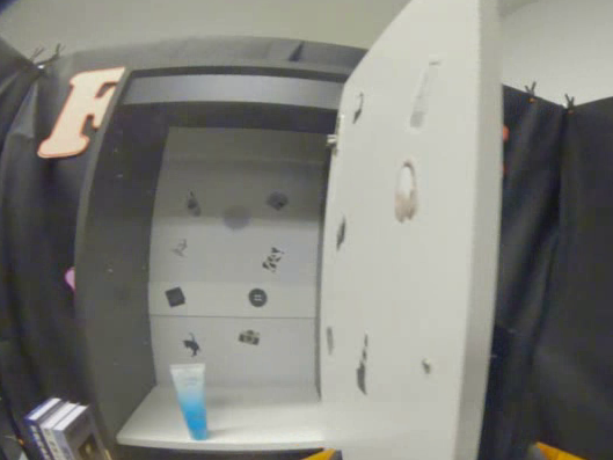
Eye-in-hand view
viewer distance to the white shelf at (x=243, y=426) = 539 millimetres
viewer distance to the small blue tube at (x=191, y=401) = 499 millimetres
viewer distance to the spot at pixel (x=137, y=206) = 700 millimetres
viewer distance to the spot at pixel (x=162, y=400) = 639 millimetres
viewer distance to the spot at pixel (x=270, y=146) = 839 millimetres
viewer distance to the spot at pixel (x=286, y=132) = 847 millimetres
